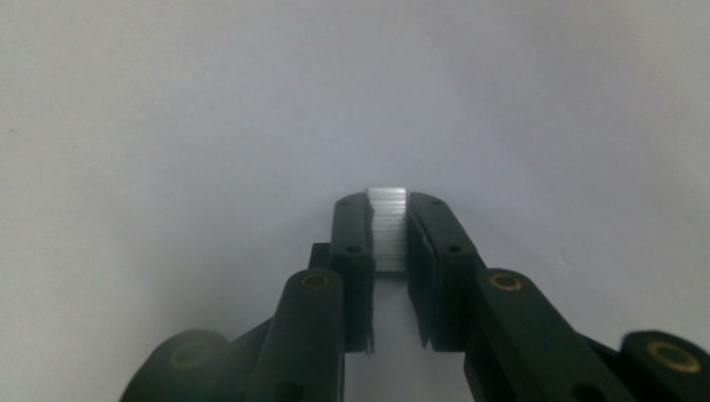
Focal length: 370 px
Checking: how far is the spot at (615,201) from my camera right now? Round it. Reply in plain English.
The z-distance from the camera to the spot at (615,201) is 4 inches.

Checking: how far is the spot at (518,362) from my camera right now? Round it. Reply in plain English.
The z-distance from the camera to the spot at (518,362) is 2 inches.

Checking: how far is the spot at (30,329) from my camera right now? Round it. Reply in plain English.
The z-distance from the camera to the spot at (30,329) is 4 inches.

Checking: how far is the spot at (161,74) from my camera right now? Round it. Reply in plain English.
The z-distance from the camera to the spot at (161,74) is 5 inches.

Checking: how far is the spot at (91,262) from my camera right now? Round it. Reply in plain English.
The z-distance from the camera to the spot at (91,262) is 4 inches.

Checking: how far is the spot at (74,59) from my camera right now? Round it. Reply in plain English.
The z-distance from the camera to the spot at (74,59) is 5 inches.

